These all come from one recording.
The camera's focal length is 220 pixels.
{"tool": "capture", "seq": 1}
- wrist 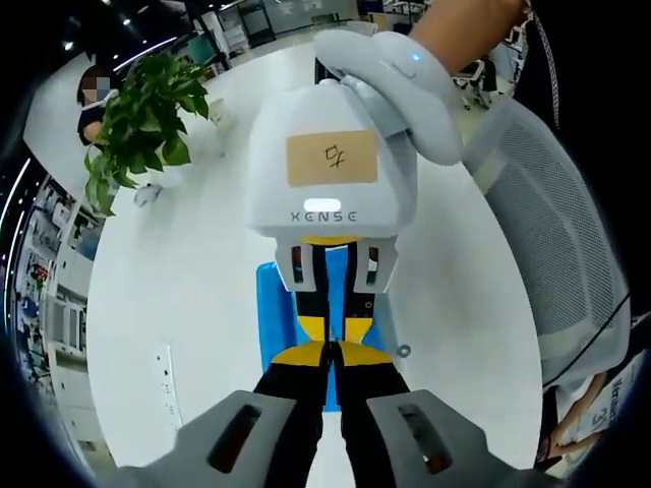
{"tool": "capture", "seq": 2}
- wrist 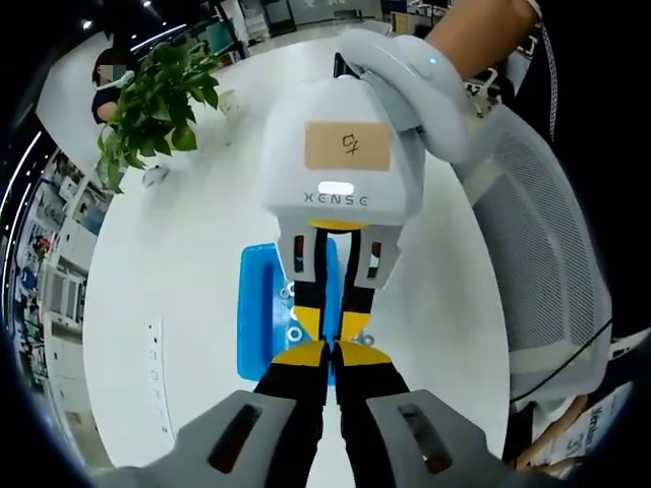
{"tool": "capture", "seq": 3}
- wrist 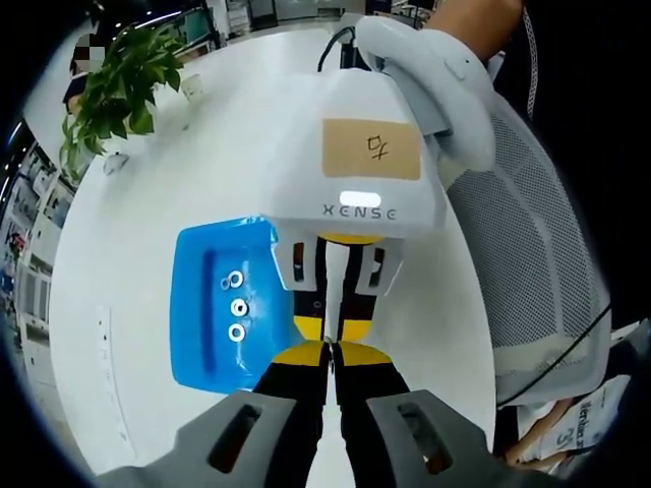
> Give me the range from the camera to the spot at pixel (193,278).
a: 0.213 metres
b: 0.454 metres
a
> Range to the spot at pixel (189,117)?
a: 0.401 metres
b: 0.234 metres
a
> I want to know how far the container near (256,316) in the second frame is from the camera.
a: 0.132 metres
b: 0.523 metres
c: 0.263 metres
c
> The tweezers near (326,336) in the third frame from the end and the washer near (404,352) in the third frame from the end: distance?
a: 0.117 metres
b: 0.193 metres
a
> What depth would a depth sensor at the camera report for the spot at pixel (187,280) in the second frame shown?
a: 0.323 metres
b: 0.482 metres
a
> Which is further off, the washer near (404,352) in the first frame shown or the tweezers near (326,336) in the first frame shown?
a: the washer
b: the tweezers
a
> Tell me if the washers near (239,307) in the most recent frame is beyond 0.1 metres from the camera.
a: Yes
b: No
a
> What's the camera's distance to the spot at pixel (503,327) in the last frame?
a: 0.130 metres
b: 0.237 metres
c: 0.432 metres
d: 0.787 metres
b
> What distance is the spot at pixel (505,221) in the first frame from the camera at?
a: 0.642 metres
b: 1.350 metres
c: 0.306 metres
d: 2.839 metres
c
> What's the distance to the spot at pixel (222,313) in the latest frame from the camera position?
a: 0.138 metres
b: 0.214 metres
b
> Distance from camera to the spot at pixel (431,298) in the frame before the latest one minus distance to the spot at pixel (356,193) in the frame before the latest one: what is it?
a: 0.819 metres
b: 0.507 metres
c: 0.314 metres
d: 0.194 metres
d
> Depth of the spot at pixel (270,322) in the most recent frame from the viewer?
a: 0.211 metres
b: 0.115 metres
a
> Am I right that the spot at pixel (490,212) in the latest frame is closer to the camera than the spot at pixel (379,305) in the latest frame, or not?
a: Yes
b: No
b
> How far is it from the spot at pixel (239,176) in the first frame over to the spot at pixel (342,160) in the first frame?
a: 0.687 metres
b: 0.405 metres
b
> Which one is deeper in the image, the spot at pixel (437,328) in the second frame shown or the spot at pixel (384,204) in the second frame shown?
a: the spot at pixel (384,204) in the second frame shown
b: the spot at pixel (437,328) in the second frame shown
b
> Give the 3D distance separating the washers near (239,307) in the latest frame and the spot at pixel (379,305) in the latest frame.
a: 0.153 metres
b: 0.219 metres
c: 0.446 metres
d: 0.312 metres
a
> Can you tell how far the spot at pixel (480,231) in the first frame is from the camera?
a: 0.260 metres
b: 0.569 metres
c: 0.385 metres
a
